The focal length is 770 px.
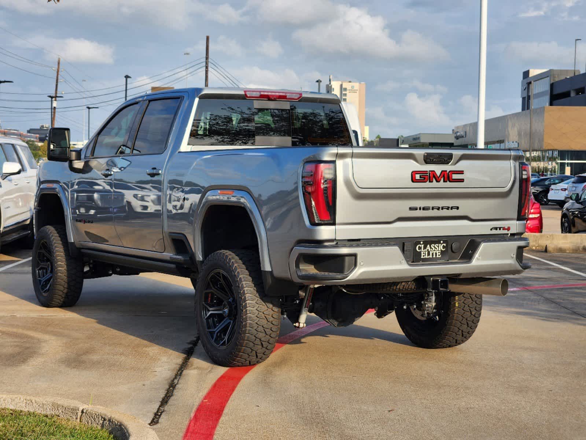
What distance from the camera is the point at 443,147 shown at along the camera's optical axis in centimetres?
560

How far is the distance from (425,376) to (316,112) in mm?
2852

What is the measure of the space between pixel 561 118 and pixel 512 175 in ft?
211

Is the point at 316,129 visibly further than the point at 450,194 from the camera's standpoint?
Yes

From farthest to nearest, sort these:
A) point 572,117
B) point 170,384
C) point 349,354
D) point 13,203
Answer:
1. point 572,117
2. point 13,203
3. point 349,354
4. point 170,384

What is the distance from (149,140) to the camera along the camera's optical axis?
7.08 metres

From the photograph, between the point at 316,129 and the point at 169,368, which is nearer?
the point at 169,368

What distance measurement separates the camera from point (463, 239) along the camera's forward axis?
18.1 ft

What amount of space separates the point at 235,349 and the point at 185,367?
0.50 meters

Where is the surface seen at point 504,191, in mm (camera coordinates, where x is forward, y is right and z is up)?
(5637, 1545, 207)

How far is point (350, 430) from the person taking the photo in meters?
4.43

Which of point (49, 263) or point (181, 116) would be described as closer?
point (181, 116)

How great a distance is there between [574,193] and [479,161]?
48.3 feet

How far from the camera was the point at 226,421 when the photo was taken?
455 cm

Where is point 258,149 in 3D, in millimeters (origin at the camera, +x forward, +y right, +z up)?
(5582, -249, 512)

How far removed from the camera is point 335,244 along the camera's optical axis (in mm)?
5000

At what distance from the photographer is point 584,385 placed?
5.46 metres

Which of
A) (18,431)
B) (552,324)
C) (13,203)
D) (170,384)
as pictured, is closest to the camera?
(18,431)

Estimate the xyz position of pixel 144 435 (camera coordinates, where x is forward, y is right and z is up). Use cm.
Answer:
(402, -77, -112)

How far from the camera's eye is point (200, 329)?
605cm

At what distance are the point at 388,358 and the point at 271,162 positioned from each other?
2.02m

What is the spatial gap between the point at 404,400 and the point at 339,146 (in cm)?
172

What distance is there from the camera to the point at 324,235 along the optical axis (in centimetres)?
493
